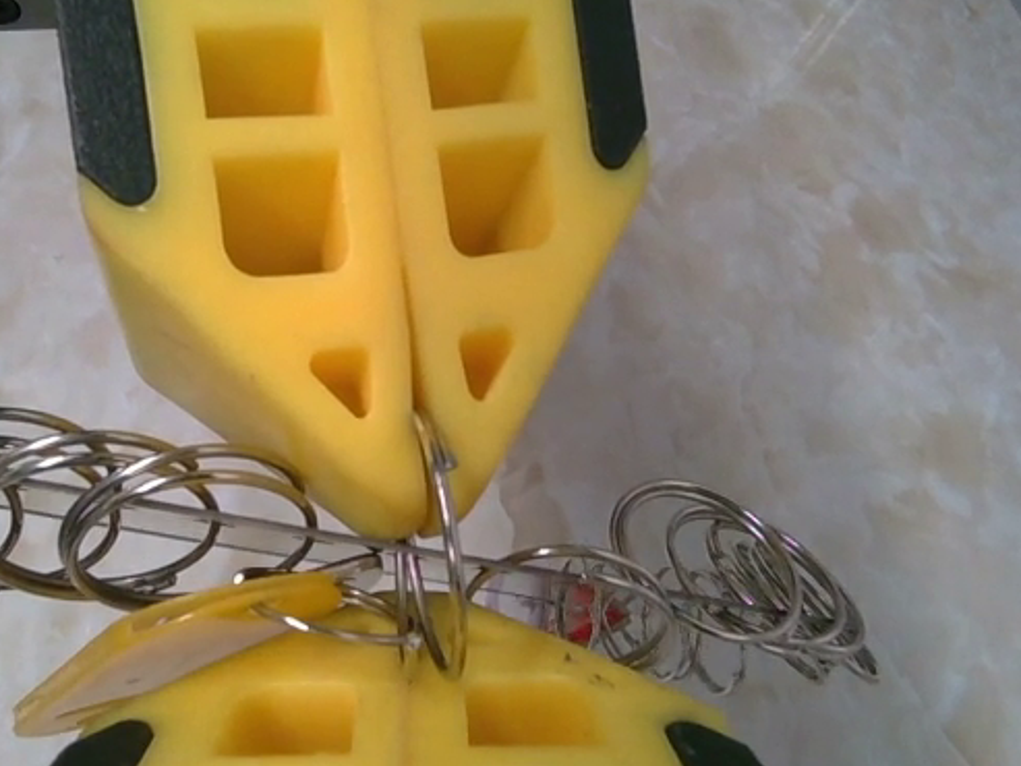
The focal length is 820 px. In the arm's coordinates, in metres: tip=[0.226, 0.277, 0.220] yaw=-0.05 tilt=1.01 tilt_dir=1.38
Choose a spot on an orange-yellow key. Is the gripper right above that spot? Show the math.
Orange-yellow key: at (170, 646)
Where the gripper would land: (272, 754)
Gap right in the picture: about -0.026 m
Gap up in the picture: about -0.005 m (measured in the arm's xy plane; from this camera angle, the point appears above the landing spot)
Picture right, in the arm's axes = (cos(yaw), sin(yaw)) = (cos(-0.05), sin(-0.05)) = (0.999, -0.050)
Picture up, in the arm's axes = (-sin(yaw), cos(yaw)) = (0.050, 0.999)
Move = gap right * picture right + gap up * picture up = -0.026 * (0.999, -0.050) + (-0.005) * (0.050, 0.999) = (-0.026, -0.004) m
New position = tip + move = (0.226, 0.277) + (-0.026, -0.004) = (0.200, 0.273) m
Length of the move = sqrt((-0.026)^2 + (-0.004)^2) = 0.026 m
Lined up (within 0.02 m)? 0.026 >= 0.02, so no
